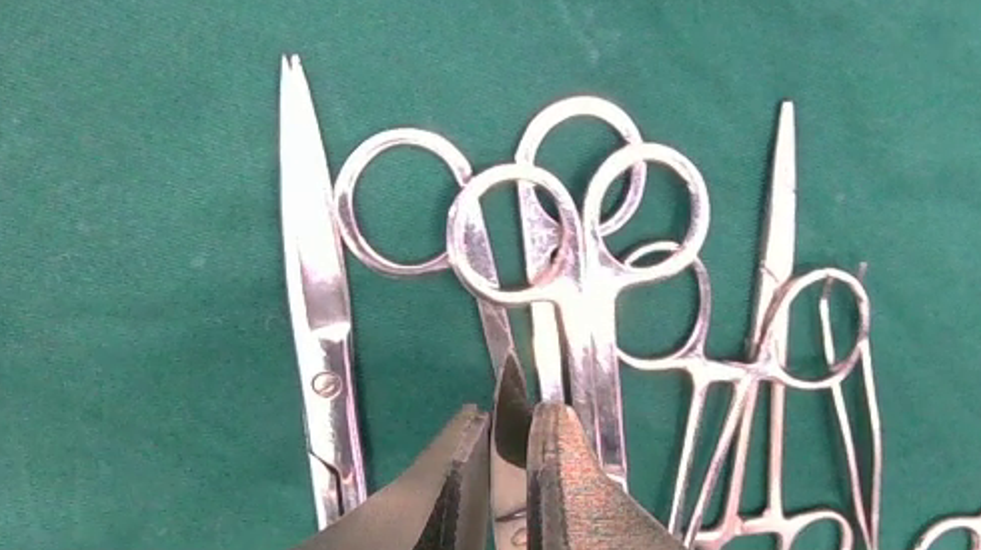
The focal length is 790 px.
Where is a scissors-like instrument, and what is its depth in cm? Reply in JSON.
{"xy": [585, 277], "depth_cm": 16.2}
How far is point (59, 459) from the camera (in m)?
0.150
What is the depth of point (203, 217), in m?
0.142
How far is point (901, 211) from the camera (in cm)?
17.7
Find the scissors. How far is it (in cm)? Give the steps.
Pixel: (313, 251)
Endpoints: (289, 293), (347, 286)
Span in pixels = √((347 − 289)² + (293 − 286)²) = 58 px
Actual span ≈ 1.1 cm
Distance from the camera = focal length × actual span ÷ span in pixels = 790 × 1.1 ÷ 58 = 15.0 cm
